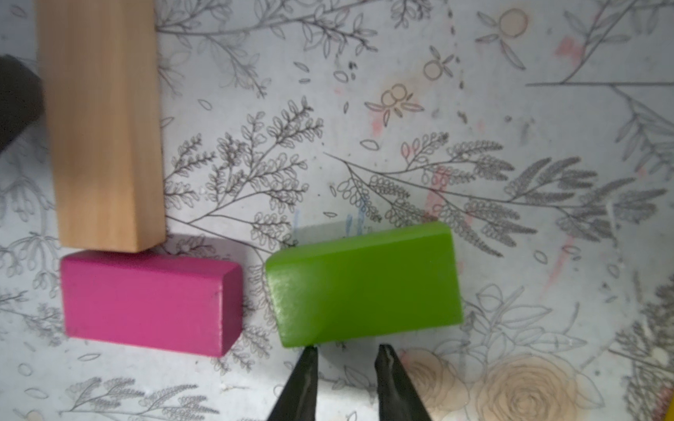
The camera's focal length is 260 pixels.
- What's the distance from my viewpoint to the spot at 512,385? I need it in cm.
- ~10 cm.
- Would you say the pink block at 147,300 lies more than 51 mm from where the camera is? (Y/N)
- Y.
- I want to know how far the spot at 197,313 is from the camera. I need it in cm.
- ~9 cm.
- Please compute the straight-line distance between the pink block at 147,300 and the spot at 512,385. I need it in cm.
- ~14 cm.
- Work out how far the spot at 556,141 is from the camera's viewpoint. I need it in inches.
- ~3 in.
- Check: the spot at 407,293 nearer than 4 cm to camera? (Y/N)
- N.
